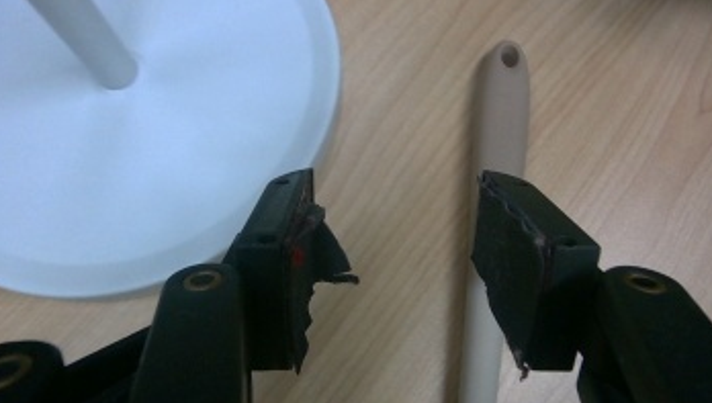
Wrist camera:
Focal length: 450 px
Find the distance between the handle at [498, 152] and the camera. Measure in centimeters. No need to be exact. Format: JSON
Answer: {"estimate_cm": 19}
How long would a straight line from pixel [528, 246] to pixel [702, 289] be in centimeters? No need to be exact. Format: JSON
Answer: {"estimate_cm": 16}
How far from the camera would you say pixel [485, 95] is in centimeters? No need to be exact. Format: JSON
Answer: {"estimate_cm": 20}
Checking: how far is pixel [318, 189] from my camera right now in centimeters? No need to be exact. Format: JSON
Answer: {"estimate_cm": 20}
